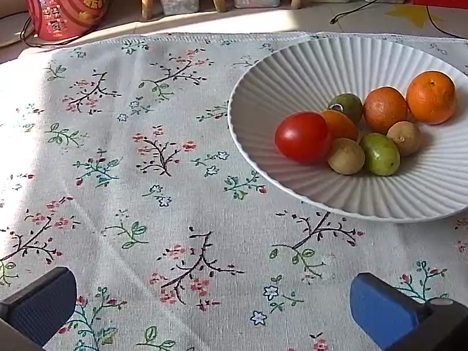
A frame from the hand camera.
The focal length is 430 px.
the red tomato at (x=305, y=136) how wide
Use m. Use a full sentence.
To grasp the red tomato at (x=305, y=136), the gripper must open about 0.04 metres.
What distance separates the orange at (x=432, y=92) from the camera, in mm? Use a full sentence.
The camera sees the orange at (x=432, y=92) at a depth of 286 millimetres.
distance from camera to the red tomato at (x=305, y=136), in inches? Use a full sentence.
In camera coordinates, the red tomato at (x=305, y=136) has a depth of 11 inches.
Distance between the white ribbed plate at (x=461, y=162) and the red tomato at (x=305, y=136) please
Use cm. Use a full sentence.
The white ribbed plate at (x=461, y=162) and the red tomato at (x=305, y=136) are 12 centimetres apart.
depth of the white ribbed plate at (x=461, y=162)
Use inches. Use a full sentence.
From the lens, the white ribbed plate at (x=461, y=162) is about 11 inches away.
